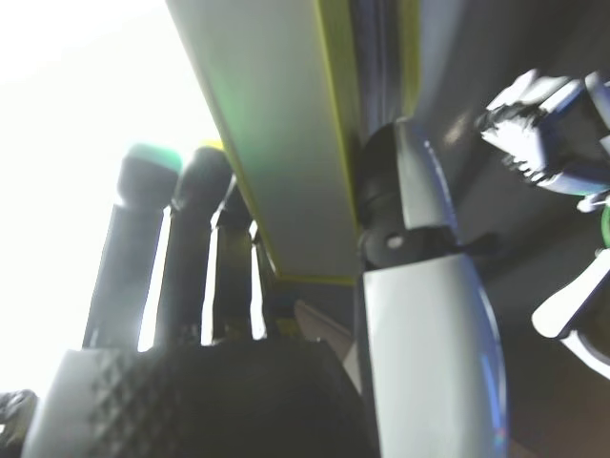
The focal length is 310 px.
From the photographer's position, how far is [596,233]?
0.450 metres

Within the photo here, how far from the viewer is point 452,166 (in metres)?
0.579
